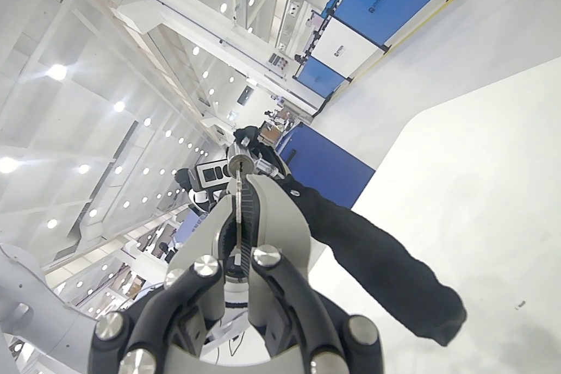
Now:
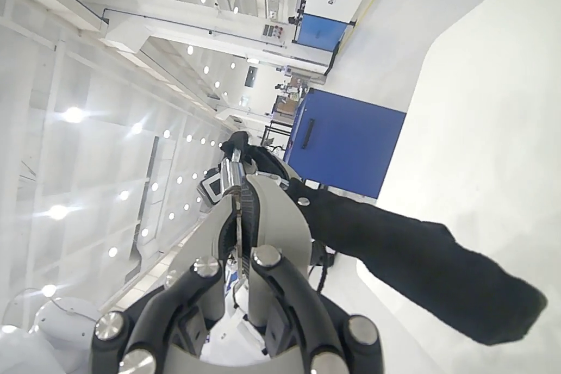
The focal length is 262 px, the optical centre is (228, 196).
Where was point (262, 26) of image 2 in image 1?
[270, 54]
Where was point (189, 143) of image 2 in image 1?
[167, 138]
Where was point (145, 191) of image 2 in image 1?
[107, 171]
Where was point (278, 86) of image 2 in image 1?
[267, 113]
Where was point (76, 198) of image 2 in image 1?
[32, 156]
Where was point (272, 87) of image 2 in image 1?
[261, 112]
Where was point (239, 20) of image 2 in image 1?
[251, 40]
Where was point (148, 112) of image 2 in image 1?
[135, 95]
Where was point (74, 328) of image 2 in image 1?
[13, 277]
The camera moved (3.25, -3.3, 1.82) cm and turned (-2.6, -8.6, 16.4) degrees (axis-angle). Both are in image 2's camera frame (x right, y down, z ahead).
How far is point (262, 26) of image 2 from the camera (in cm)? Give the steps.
Same point in image 1: (270, 54)
Lens distortion: small
With the camera's turn undone = (270, 54) rotated by (2.6, 8.6, -16.4) degrees = (266, 22)
Disparity in x = 266 − 262 = 4 px, too small to triangulate
Depth by eye ≈ 401.7 cm
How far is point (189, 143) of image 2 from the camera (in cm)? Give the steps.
Same point in image 1: (167, 138)
Lens distortion: small
With the camera's turn undone = (167, 138) rotated by (2.6, 8.6, -16.4) degrees = (191, 141)
Disparity in x = 191 − 189 = 2 px, too small to triangulate
Depth by eye ≈ 632.5 cm
